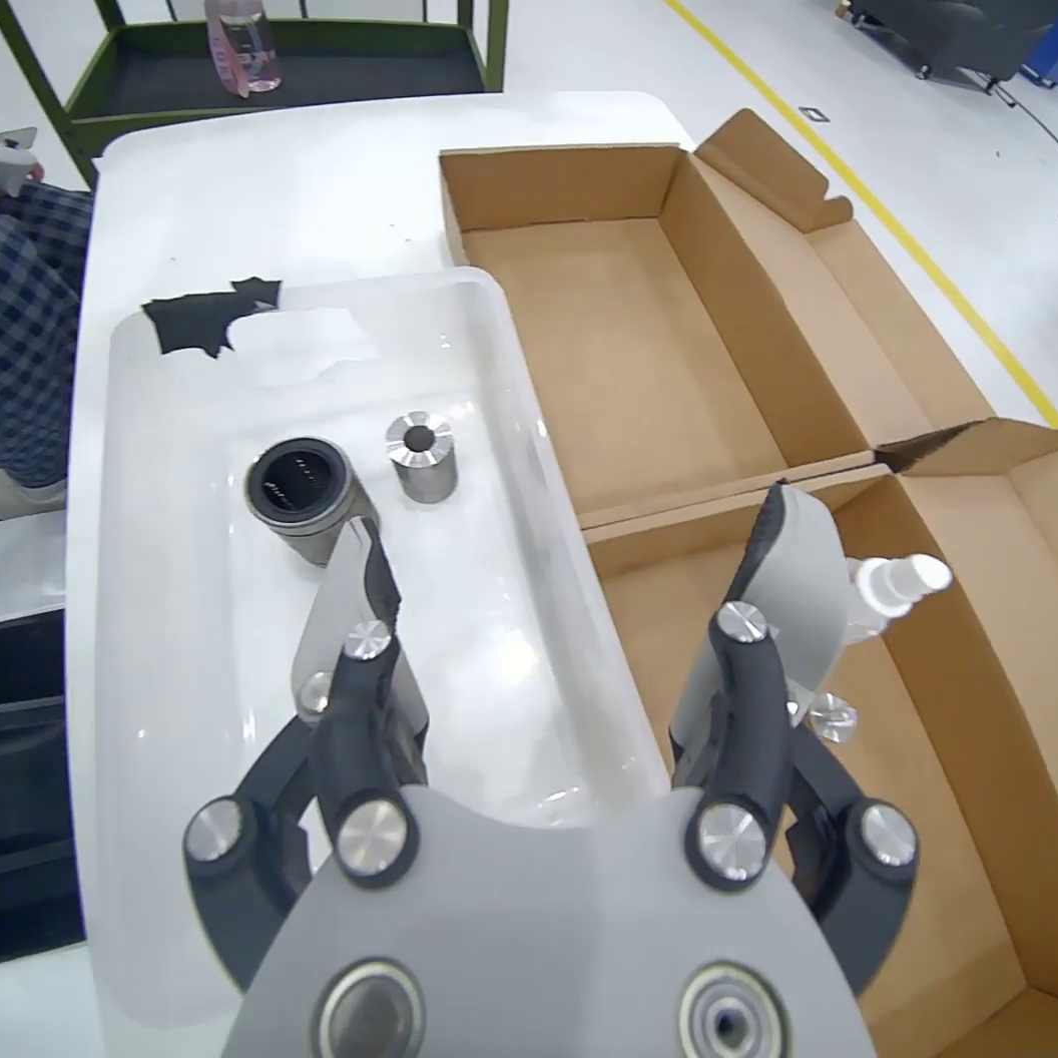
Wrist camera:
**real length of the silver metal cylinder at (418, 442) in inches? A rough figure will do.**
Around 2 in, longest side.

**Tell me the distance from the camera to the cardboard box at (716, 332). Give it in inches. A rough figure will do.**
It's 16 in away.

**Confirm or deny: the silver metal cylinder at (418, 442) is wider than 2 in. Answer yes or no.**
No.

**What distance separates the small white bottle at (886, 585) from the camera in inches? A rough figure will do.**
Its depth is about 8 in.

